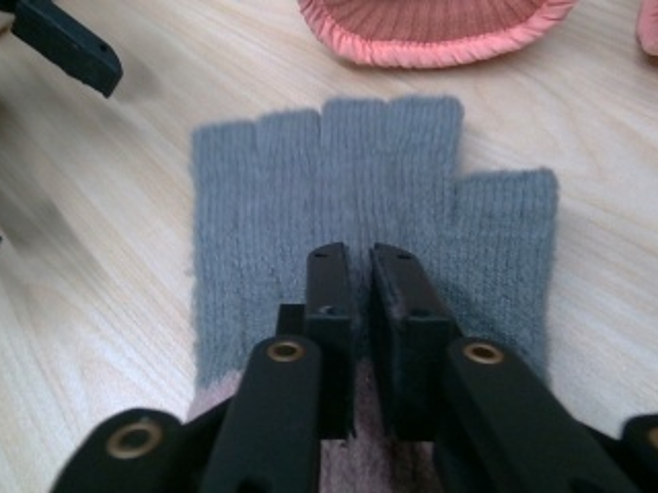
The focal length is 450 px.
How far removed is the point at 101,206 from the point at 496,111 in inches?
6.29

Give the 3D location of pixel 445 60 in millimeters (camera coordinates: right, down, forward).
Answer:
(45, -72, 173)

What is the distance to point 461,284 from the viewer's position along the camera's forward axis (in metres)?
0.113

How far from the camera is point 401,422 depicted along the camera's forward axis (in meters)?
0.073

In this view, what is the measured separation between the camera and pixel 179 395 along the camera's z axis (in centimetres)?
14.2

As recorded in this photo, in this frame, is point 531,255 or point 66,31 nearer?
point 531,255

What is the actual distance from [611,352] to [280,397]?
112 millimetres

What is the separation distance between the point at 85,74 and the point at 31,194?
2.21 inches

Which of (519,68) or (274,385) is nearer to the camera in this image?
(274,385)

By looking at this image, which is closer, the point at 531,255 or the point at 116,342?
the point at 531,255

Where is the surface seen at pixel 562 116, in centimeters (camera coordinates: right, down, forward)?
(8.5, -4.8, 16.5)

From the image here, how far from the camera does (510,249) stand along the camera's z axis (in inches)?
4.58

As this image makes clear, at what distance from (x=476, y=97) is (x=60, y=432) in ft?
0.622

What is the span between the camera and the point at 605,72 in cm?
17.1

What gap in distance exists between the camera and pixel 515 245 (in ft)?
0.383

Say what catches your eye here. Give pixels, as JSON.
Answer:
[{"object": "grey glove", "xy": [332, 175]}]

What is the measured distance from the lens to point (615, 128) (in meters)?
0.160

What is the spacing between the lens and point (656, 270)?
0.453ft
